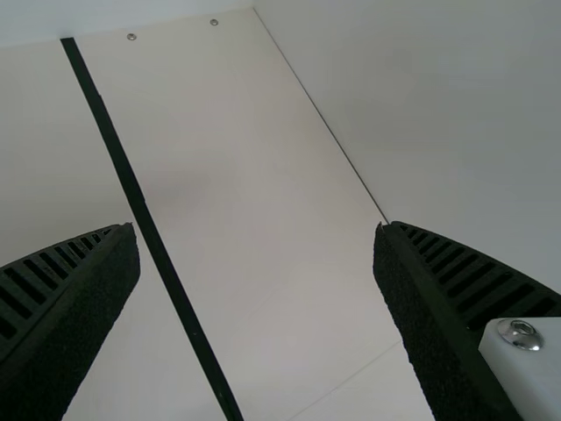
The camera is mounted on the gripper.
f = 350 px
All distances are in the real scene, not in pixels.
How far is it from pixel (377, 172) over to pixel (115, 381)? Answer: 42.0 cm.
I'd like the distance from the camera to pixel (464, 150). Answer: 37.3 cm.
Is pixel (126, 401) nearer the camera than pixel (392, 155), or is it the reverse? Answer: Pixel (126, 401).
Where along the depth axis is pixel (377, 172), counting from the camera? Answer: 50.4 cm.
depth from camera for pixel (115, 381) Answer: 36.1 cm.
How much distance separates the camera from pixel (331, 77)? Answer: 51.4 cm.
How long would a straight line from pixel (331, 77) to pixel (464, 150) be? Answer: 23.0 cm.
How far is pixel (273, 250) from where the picture was taken? Answer: 45.8 cm.
